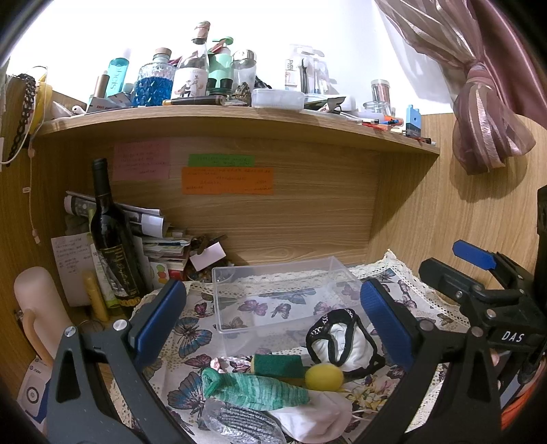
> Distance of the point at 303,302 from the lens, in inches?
Estimated at 15.8 in.
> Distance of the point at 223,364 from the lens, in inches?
Estimated at 9.6 in.
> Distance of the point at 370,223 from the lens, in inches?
Estimated at 23.2 in.
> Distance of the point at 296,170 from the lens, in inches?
Estimated at 19.2 in.
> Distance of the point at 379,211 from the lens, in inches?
Estimated at 21.6 in.
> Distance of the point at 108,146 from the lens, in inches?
Estimated at 13.6 in.
